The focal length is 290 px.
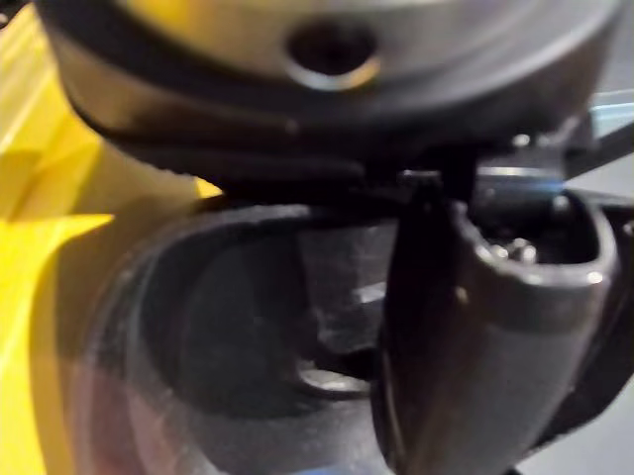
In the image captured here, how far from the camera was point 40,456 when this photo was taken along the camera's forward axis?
0.217 ft

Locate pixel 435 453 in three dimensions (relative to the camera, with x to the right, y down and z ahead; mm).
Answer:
(22, 42, 62)

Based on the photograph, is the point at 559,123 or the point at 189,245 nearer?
the point at 559,123

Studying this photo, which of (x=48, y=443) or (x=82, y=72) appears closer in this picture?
(x=82, y=72)

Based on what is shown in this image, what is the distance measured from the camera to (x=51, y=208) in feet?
0.25

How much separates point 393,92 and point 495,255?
3.0 centimetres

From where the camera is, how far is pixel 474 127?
50 millimetres

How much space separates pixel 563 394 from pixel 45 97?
0.14 meters

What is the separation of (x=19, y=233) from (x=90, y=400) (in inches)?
1.71

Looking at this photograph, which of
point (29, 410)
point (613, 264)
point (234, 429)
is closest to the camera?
point (613, 264)

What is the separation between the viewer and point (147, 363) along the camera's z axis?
81 mm

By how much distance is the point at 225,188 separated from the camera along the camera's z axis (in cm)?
7.0

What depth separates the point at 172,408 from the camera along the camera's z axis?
87mm

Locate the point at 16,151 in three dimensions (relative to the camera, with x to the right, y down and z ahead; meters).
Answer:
(-0.077, -0.025, 0.071)

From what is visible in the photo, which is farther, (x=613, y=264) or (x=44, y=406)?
(x=44, y=406)

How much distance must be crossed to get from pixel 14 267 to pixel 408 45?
3.69 inches

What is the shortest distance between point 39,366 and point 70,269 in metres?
0.02

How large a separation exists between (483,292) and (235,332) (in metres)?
0.07

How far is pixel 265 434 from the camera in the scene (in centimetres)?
10.1

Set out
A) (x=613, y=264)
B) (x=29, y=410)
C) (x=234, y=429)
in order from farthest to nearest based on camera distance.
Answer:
(x=234, y=429) > (x=29, y=410) > (x=613, y=264)

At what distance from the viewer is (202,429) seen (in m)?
0.09

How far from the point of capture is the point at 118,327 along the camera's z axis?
2.99 inches

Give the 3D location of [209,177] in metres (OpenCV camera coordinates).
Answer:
(-0.026, -0.016, 0.063)
